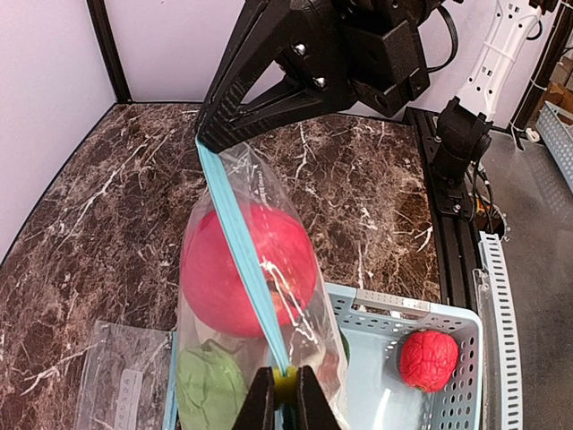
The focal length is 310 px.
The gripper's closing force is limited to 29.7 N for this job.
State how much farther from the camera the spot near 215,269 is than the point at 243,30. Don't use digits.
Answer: two centimetres
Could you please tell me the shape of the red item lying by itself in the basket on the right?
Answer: It is a rounded, slightly lumpy shape.
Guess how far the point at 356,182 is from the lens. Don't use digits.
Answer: forty-nine centimetres
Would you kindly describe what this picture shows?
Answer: A black robot gripper holds up the blue-edged opening of a clear bag containing red and green items, above a marbled tabletop and a light basket with another red item in it, while a second gripper reaches in from the bottom.
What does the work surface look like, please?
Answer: Dark brown marble-patterned tabletop
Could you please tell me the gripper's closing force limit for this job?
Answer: The closing force limit is 29.7 N.
